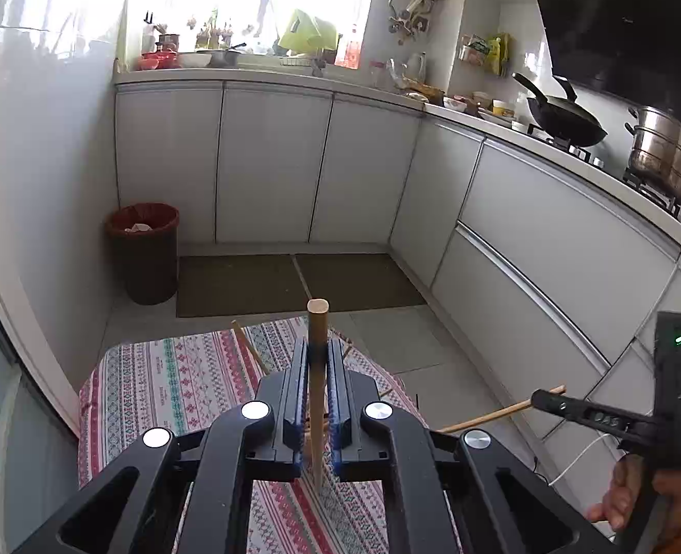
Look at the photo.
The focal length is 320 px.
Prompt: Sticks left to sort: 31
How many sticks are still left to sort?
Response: There are 31 sticks left to sort.

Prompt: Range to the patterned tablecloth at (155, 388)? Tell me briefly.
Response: About 47.5 centimeters from the camera.

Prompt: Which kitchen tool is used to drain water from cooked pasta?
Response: A colander

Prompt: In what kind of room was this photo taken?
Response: It was taken in a kitchen with pale cabinets and a long counter.

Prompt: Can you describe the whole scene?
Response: A black gripper holds a wooden stick upright above a colourful patterned cloth, with more sticks nearby. Behind it are pale cabinets, a bin and floor mats, while cookware and dishes sit on the counter. A hand is visible at the right edge, next to another black device.

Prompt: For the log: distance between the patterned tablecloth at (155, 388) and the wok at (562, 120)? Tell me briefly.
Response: Approximately 132.4 centimeters.

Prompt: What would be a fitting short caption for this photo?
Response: Gripper holding a wooden stick

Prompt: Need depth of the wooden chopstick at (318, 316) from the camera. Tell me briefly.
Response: About 11.3 centimeters from the camera.

